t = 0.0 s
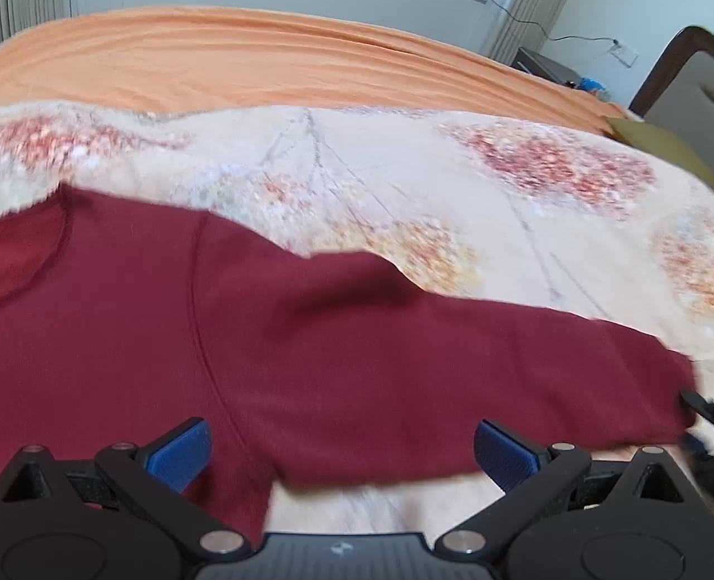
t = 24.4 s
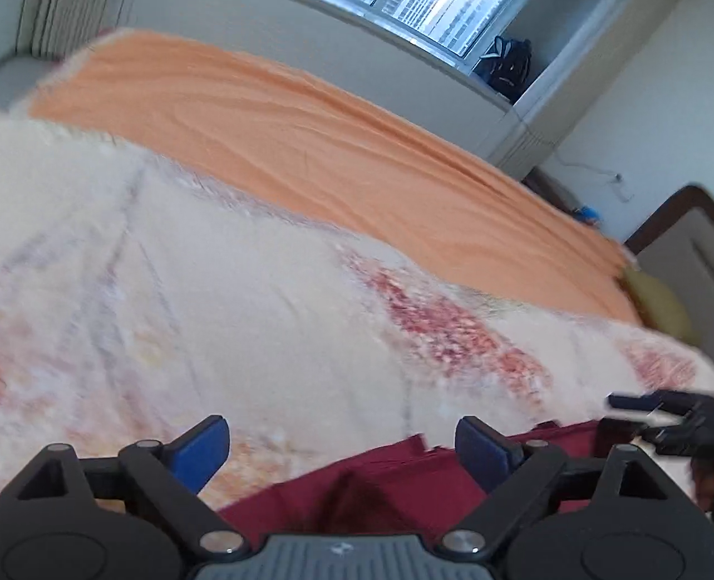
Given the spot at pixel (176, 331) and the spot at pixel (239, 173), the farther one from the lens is the spot at pixel (239, 173).
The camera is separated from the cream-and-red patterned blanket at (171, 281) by 8.0 in.
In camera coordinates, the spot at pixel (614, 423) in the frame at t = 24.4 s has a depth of 12.4 in.
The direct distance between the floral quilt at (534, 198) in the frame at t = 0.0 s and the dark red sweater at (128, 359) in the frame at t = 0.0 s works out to 15.7 in.
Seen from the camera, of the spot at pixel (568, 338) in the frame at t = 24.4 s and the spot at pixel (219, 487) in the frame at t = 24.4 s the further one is the spot at pixel (568, 338) in the frame at t = 24.4 s.
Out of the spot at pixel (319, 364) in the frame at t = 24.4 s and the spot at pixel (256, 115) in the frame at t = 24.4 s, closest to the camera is the spot at pixel (319, 364) in the frame at t = 24.4 s.
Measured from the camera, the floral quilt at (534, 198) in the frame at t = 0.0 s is 16.0 in away.
